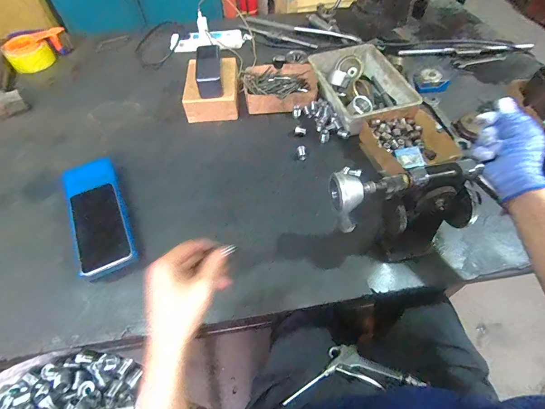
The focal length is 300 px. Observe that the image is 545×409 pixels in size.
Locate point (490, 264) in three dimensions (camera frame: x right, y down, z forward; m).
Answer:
(0.363, 0.101, 0.503)

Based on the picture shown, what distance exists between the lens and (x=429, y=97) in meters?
0.75

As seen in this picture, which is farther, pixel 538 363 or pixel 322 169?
pixel 538 363

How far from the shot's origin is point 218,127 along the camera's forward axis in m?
0.70

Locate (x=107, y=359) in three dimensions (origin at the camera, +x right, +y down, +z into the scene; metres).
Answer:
(-0.241, 0.226, 0.440)

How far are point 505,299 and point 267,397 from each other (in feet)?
3.14

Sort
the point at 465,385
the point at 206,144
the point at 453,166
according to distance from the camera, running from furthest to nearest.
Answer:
the point at 206,144 → the point at 465,385 → the point at 453,166

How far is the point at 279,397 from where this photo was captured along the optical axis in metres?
0.50

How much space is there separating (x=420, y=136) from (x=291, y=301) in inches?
17.57

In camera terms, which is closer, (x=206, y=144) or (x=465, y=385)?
(x=465, y=385)

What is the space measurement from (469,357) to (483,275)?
14.3 centimetres

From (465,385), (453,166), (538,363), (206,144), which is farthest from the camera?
(538,363)

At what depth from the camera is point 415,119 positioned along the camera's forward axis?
0.65 meters

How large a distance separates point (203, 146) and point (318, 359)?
1.578 ft

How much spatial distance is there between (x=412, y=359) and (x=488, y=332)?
0.68 m

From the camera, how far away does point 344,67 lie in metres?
0.78

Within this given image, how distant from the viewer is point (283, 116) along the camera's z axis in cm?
71.7

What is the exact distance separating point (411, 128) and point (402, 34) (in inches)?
18.86

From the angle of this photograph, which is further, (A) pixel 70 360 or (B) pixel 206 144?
(B) pixel 206 144

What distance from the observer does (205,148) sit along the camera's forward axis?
651 millimetres

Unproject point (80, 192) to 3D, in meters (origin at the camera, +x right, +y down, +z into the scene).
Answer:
(-0.353, -0.021, 0.555)

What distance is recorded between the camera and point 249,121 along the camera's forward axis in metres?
0.70

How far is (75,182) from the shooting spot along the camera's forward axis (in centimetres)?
56.5
